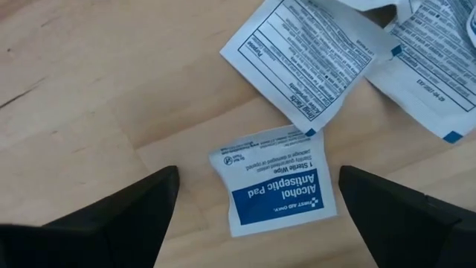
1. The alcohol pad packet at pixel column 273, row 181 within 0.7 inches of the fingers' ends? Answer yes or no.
yes
